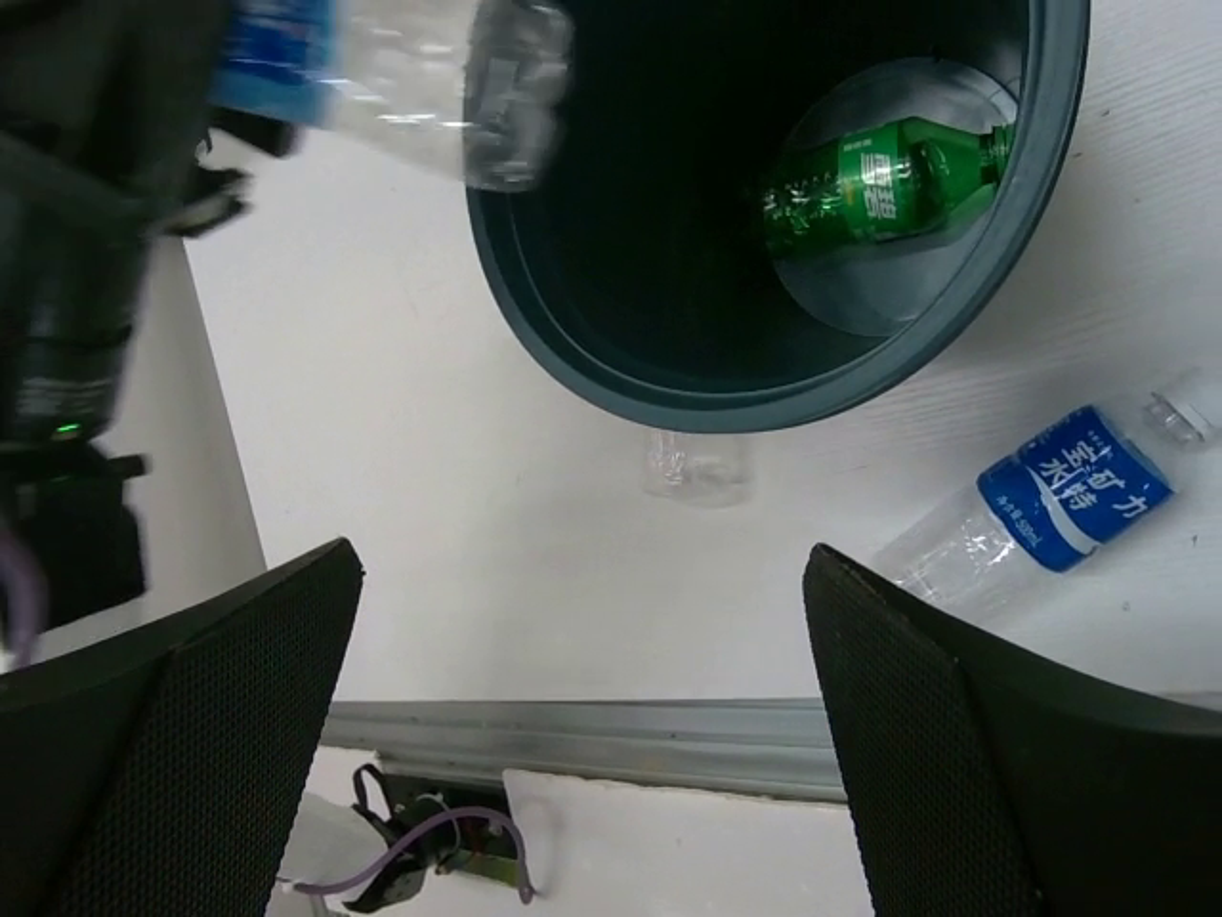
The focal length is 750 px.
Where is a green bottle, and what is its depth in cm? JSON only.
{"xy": [884, 182], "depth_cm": 40.6}
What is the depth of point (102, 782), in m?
0.074
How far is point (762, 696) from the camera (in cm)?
56.2
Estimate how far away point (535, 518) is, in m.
0.665
